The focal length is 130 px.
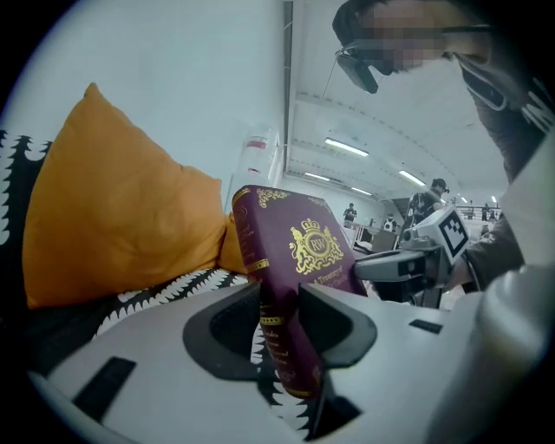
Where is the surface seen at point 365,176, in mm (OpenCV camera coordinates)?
(3555, -1843, 4609)

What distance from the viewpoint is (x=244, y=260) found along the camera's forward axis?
109mm

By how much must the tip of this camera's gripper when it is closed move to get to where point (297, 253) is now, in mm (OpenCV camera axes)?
(9, -24, 7)

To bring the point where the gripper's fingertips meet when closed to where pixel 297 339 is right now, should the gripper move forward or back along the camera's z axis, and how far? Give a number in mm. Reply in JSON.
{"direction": "back", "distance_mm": 20}

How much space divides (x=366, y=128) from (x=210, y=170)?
331.1 centimetres

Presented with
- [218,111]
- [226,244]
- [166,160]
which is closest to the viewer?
[166,160]

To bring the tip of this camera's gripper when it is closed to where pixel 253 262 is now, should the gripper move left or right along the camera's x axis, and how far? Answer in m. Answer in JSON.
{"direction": "left", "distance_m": 0.028}

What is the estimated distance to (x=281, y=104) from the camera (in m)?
1.961

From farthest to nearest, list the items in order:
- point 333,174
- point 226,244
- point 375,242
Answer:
point 333,174 → point 375,242 → point 226,244

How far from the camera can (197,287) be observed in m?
0.252

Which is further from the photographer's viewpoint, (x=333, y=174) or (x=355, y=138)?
(x=333, y=174)

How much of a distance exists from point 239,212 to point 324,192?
5.840 meters

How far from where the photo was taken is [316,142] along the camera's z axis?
350.8cm

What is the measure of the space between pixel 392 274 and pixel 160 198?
44.5cm

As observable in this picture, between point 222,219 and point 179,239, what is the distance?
0.170m

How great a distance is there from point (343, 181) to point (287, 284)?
6.106 m

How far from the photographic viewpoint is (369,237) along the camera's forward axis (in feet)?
8.807

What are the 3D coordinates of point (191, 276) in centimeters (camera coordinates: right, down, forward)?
(-22.1, 13.9, 28.4)

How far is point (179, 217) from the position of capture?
275mm

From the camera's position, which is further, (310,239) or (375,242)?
(375,242)

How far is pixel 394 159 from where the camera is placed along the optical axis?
282.4cm

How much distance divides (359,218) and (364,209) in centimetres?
52.6

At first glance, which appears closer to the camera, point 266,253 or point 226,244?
point 266,253

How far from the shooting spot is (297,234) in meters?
0.126

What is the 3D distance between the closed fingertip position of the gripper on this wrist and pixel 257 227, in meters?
0.055

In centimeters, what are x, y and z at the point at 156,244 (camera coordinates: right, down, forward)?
(-25.9, 4.8, 21.8)

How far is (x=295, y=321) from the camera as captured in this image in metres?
0.095
